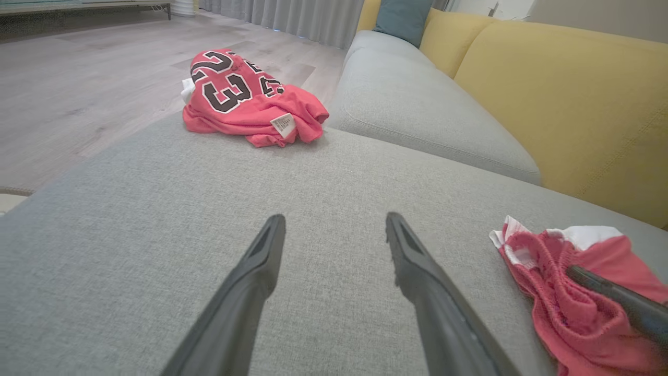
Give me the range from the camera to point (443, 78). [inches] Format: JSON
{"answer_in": 45.4}
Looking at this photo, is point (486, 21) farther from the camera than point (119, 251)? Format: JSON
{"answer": true}
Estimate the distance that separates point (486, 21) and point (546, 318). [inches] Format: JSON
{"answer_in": 66.2}
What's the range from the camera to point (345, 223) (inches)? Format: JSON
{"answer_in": 9.4}
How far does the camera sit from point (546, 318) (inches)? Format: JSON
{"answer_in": 7.4}
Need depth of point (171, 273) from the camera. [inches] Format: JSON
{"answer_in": 6.7}
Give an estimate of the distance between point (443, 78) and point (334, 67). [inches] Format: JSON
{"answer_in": 60.1}
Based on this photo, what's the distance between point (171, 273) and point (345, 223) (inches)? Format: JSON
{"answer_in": 5.6}
